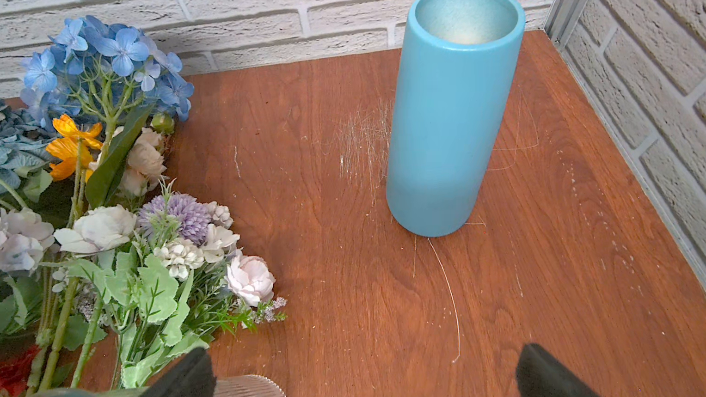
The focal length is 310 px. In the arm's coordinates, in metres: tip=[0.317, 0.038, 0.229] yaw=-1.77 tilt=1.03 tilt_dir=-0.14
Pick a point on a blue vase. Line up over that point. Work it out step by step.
Blue vase: pixel (452, 106)
Where the gripper would land: (383, 383)
Error right in the image ≈ 0.056 m
Error up in the image ≈ 0.140 m
Image right, in the arm's axes = (cos(yaw), sin(yaw)) = (cos(-1.77), sin(-1.77)) = (-0.198, -0.980)
Image up, in the arm's axes = (-sin(yaw), cos(yaw)) = (0.980, -0.198)
Move = error right × image right + error up × image up = 0.056 × (-0.198, -0.980) + 0.140 × (0.980, -0.198) = (0.126, -0.083) m
Target = tip + move = (0.317, 0.038) + (0.126, -0.083) = (0.443, -0.045) m
Length of the move = √(0.126² + (-0.083)²) = 0.151 m
Lined up before the move (within 0.02 m)? 0.151 ≥ 0.02, so no
